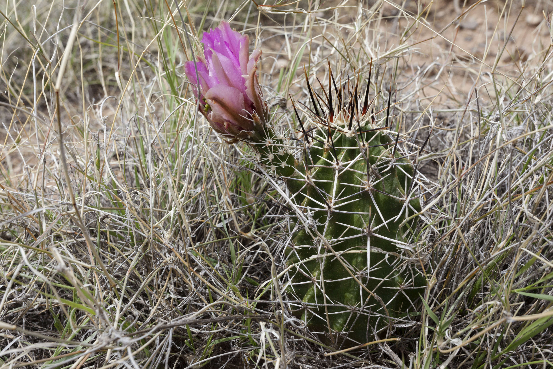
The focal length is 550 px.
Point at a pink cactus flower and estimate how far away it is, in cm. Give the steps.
Position in the image: (229, 84)
Endpoints: (214, 28), (245, 140)
Size in pixels = √((245 - 214)² + (140 - 28)²) = 116 px
Real size ≈ 6.0 cm
Distance from the camera = focal length · real size / size in pixels = 550 · 6.0 / 116 = 28.4 cm
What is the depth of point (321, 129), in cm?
31.5
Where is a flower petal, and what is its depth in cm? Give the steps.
Position in the image: (229, 106)
Endpoints: (212, 88), (251, 129)
Size in pixels = √((251 - 212)² + (129 - 88)²) = 57 px
Real size ≈ 3.0 cm
Distance from the camera = focal length · real size / size in pixels = 550 · 3.0 / 57 = 28.9 cm
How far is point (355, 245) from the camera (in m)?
0.309
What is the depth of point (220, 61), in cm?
28.0
